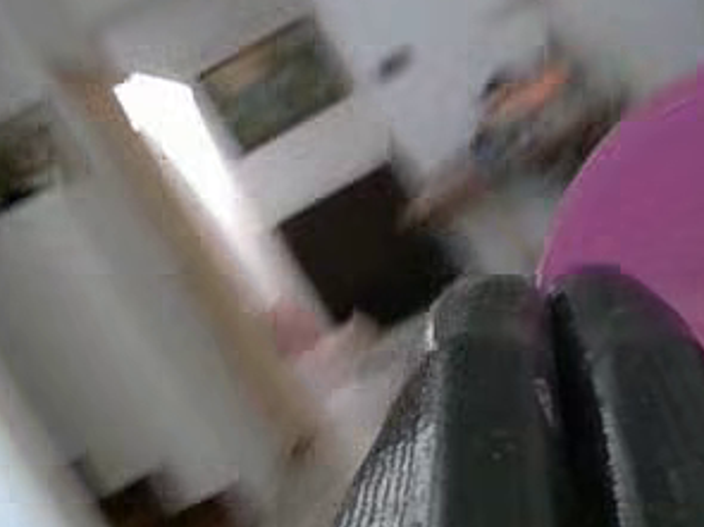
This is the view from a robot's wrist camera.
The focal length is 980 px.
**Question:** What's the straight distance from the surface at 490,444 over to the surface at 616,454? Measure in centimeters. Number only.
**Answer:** 0.9

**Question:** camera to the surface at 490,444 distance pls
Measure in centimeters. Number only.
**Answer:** 6.5

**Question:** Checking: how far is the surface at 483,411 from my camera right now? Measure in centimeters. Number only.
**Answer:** 6.8

